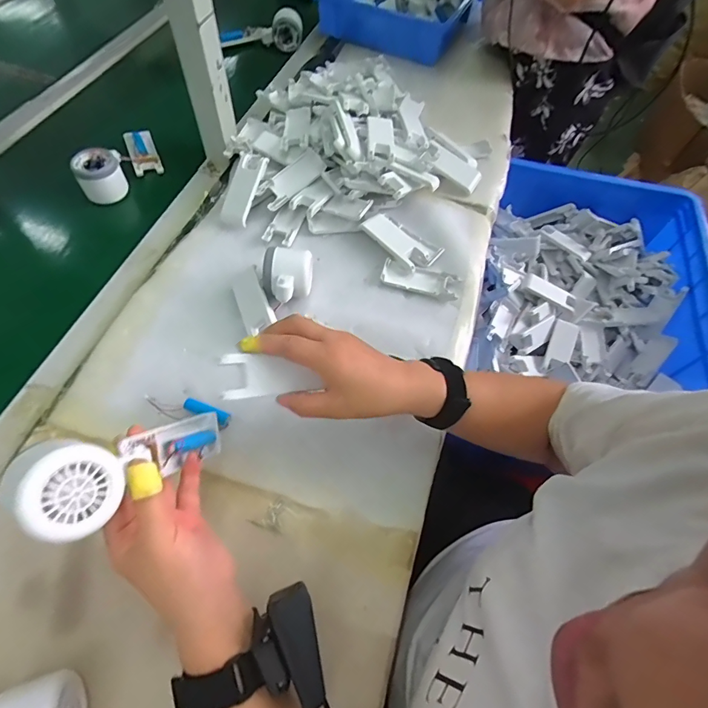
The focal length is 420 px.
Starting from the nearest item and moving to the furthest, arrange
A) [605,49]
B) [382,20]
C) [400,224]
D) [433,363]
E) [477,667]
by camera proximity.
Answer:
1. [477,667]
2. [433,363]
3. [400,224]
4. [605,49]
5. [382,20]

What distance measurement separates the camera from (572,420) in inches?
14.04

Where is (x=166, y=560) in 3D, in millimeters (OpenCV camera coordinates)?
(-125, 138, 280)

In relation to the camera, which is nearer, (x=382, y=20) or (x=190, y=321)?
(x=190, y=321)

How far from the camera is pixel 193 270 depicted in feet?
1.77

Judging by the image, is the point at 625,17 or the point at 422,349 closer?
the point at 422,349

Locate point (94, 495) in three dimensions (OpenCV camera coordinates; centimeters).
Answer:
(-16.4, 9.0, 26.6)

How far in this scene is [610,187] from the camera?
77.5 centimetres

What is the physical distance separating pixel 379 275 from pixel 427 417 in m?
0.24

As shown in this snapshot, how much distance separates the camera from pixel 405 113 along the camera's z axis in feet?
2.15

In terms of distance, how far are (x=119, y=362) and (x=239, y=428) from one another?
16.3cm

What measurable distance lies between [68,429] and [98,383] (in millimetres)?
54

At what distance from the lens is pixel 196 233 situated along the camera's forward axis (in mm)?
567

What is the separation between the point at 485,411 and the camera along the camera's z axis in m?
0.41

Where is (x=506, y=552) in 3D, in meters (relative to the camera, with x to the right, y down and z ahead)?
(0.110, 0.143, 0.301)

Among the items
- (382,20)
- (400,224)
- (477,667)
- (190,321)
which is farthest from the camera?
(382,20)

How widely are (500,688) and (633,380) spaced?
22.83 inches

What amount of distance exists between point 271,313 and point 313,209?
0.592ft

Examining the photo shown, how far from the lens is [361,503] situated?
0.42 meters

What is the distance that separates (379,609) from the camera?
0.38 metres

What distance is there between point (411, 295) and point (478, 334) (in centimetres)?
19.9

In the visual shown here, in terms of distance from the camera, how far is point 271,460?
16.96 inches
